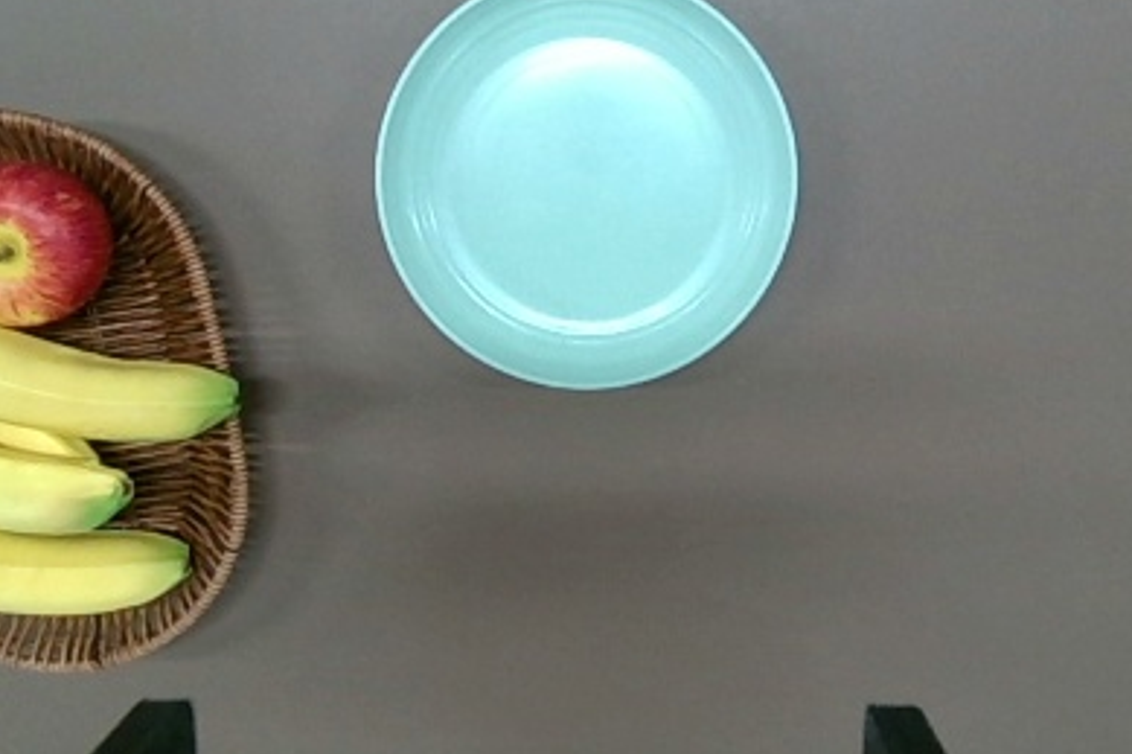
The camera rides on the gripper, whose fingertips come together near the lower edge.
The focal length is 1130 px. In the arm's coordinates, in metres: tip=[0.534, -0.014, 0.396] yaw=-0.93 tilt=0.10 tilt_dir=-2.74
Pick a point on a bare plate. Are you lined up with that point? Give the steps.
Bare plate: at (589, 176)
Where the gripper would land: (604, 275)
Offset right in the picture ≈ -0.006 m
Offset up in the picture ≈ 0.048 m
Picture right, in the arm's axes = (cos(yaw), sin(yaw)) = (cos(-0.93), sin(-0.93)) = (0.598, -0.802)
Picture up, in the arm's axes = (-sin(yaw), cos(yaw)) = (0.802, 0.598)
Move = offset right · picture right + offset up · picture up = -0.006 · (0.598, -0.802) + 0.048 · (0.802, 0.598) = (0.035, 0.034) m
New position = tip + move = (0.534, -0.014) + (0.035, 0.034) = (0.569, 0.020) m
Length of the move = √(0.035² + 0.034²) = 0.049 m
Lined up (within 0.02 m)? 0.049 ≥ 0.02, so no
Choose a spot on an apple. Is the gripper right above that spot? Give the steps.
Apple: at (18, 243)
Where the gripper would land: (604, 275)
Offset right in the picture ≈ -0.256 m
Offset up in the picture ≈ 0.029 m
Picture right, in the arm's axes = (cos(yaw), sin(yaw)) = (cos(-0.93), sin(-0.93)) = (0.598, -0.802)
Picture up, in the arm's axes = (-sin(yaw), cos(yaw)) = (0.802, 0.598)
Move = offset right · picture right + offset up · picture up = -0.256 · (0.598, -0.802) + 0.029 · (0.802, 0.598) = (-0.130, 0.223) m
New position = tip + move = (0.534, -0.014) + (-0.130, 0.223) = (0.404, 0.209) m
Length of the move = √((-0.130)² + 0.223²) = 0.258 m
Lined up (within 0.02 m)? 0.258 ≥ 0.02, so no
